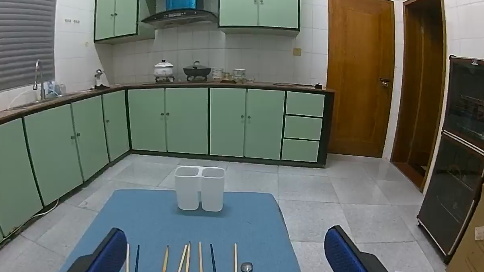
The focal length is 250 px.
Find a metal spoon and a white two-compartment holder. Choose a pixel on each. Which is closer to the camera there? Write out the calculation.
Metal spoon: pixel (246, 267), depth ≈ 53.5 cm
White two-compartment holder: pixel (197, 184), depth ≈ 71.7 cm
Depths: 53.5 < 71.7
Closer to the camera: metal spoon
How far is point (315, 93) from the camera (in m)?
2.11
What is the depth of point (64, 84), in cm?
208.9
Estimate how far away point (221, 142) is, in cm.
247.0
